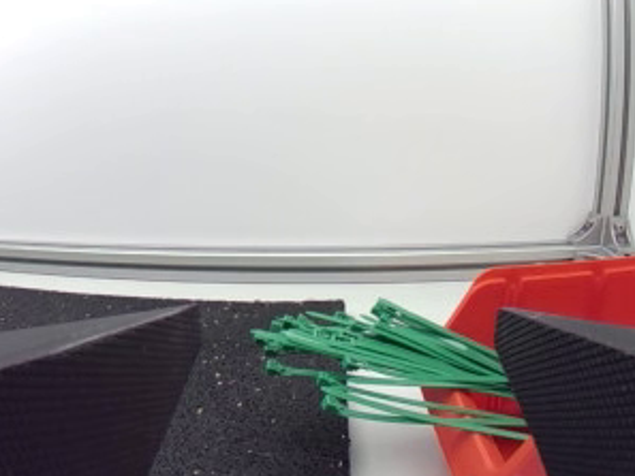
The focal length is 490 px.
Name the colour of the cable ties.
Green

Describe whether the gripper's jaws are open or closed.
The jaws are open, with a wide gap between them.

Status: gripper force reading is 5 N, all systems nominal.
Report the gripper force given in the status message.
5 N

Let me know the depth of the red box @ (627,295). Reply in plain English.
31.3 cm or so.

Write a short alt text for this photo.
A gripper's dark jaws reach toward a bundle of green cable ties sticking out of a red plastic bin beside a black speckled mat.

